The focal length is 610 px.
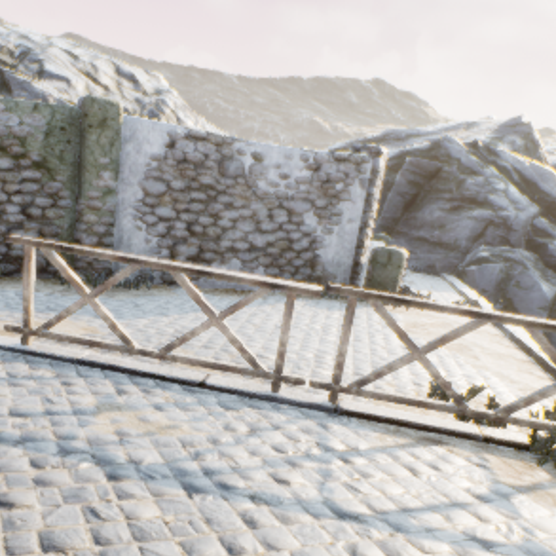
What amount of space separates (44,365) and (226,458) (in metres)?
2.66

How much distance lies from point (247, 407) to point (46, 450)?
7.26 feet

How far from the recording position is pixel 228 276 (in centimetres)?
626

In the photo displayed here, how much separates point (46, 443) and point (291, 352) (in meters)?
4.45

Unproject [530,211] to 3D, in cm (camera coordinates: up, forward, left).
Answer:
(194, 2183, -816)

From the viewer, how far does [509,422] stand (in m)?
6.12

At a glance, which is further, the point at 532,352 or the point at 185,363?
the point at 532,352

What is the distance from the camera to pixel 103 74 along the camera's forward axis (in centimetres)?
2055

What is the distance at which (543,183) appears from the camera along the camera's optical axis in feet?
76.9

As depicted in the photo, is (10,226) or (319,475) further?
(10,226)

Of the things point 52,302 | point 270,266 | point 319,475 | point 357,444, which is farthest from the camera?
point 270,266

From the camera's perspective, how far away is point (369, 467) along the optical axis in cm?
497

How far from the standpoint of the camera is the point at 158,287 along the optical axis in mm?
11882

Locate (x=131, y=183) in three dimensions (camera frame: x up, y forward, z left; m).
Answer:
(1.70, 11.59, 2.77)

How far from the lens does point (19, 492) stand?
363 centimetres

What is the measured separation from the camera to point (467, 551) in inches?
153

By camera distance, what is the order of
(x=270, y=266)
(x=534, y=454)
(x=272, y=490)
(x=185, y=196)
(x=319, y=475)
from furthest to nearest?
(x=270, y=266) → (x=185, y=196) → (x=534, y=454) → (x=319, y=475) → (x=272, y=490)

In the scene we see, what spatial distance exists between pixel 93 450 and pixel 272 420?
73.7 inches

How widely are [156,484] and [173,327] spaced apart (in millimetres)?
4838

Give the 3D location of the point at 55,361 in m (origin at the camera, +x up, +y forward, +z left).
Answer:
(-0.92, 6.42, 2.46)

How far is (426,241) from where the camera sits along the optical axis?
22.9 meters

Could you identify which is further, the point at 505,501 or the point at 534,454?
the point at 534,454

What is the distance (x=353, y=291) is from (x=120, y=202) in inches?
264
